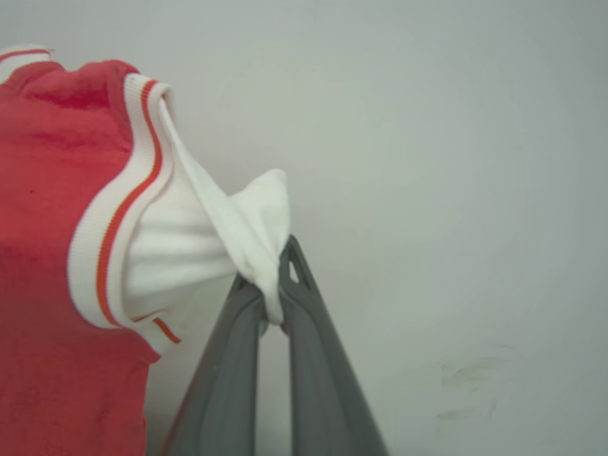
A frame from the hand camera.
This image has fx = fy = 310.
(1) I'm wondering how far the surface at (500, 240) is from the surface at (471, 54). I need it in cm. Digits only.
Solution: 18.6
(2) If I'm looking through this camera, how far away is the surface at (437, 308), in cm? Digits only.
Solution: 37.0
(3) How far from the camera would you say the surface at (394, 315) is, in cm? Digits only.
Solution: 37.0
